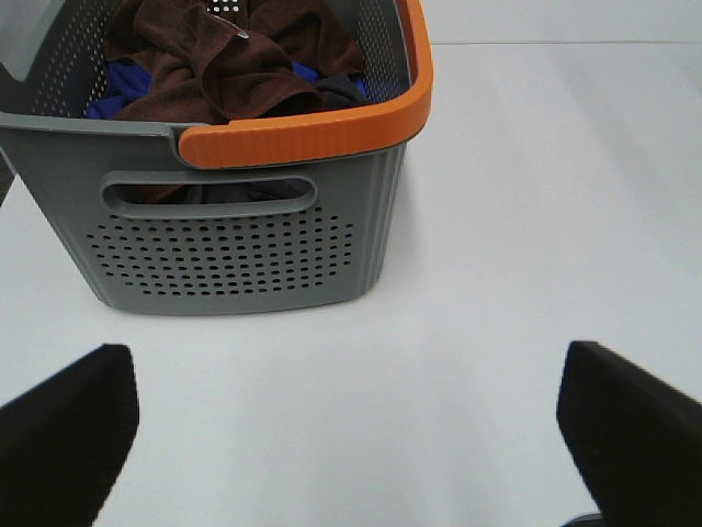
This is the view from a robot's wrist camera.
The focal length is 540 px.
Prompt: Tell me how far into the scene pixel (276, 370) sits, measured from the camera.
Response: Roughly 39.3 cm.

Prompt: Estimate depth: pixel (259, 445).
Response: Estimated at 35.8 cm.

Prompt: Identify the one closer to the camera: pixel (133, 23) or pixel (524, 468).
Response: Pixel (524, 468) is in front.

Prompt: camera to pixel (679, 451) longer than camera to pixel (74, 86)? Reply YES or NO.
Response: NO.

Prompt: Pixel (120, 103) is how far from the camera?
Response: The camera is 45.0 cm from pixel (120, 103).

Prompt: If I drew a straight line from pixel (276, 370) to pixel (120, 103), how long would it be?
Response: About 25.4 cm, straight-line.

